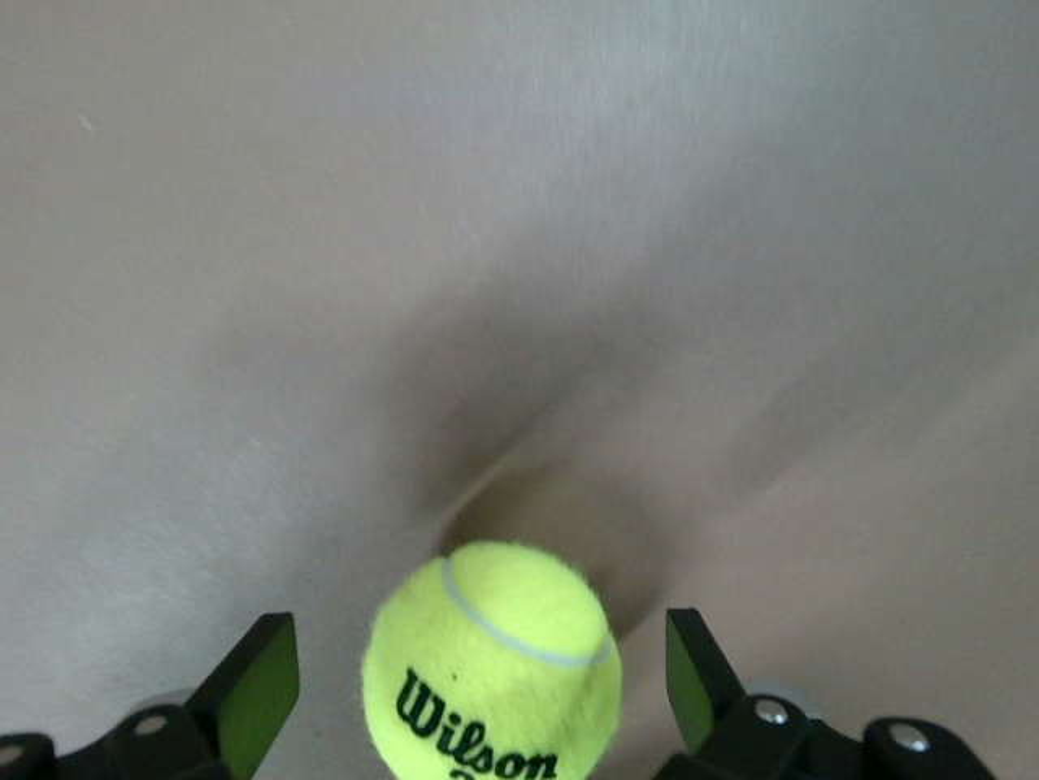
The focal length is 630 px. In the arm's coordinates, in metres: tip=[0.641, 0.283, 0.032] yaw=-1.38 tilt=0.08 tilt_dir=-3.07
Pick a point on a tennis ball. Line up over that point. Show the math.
Tennis ball: pixel (492, 662)
Going straight down, the gripper lands at: (481, 621)
Offset right in the image ≈ 0.004 m
Offset up in the image ≈ -0.001 m
Image right, in the arm's axes = (cos(yaw), sin(yaw)) = (cos(-1.38), sin(-1.38)) = (0.190, -0.982)
Image up, in the arm's axes = (-sin(yaw), cos(yaw)) = (0.982, 0.190)
Move = offset right × image right + offset up × image up = 0.004 × (0.190, -0.982) + (-0.001) × (0.982, 0.190) = (0.000, -0.004) m
Target = tip + move = (0.641, 0.283) + (0.000, -0.004) = (0.641, 0.279) m
Length of the move = √(0.000² + (-0.004)²) = 0.004 m
Lined up to begin with (within 0.02 m)? 0.004 < 0.02, so yes
